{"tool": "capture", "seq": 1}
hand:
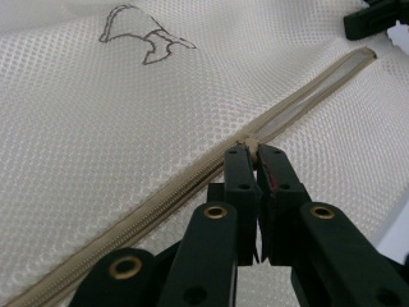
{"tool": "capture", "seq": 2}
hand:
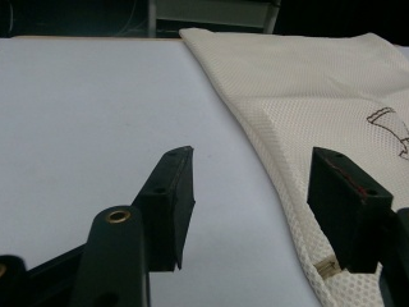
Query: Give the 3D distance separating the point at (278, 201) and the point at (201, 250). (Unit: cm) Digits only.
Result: 7.6
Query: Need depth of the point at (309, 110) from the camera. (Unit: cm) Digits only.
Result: 28.7
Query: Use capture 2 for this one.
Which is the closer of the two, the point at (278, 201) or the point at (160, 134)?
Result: point at (278, 201)
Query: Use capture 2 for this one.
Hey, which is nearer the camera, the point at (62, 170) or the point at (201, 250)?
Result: point at (201, 250)
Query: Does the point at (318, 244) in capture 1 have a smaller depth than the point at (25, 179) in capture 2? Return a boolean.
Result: True
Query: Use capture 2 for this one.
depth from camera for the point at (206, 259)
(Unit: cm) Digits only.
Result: 17.7
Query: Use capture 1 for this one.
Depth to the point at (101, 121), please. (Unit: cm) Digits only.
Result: 18.3
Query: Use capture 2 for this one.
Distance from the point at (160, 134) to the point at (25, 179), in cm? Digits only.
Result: 10.6
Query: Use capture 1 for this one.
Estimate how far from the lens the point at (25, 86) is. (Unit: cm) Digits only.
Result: 19.2
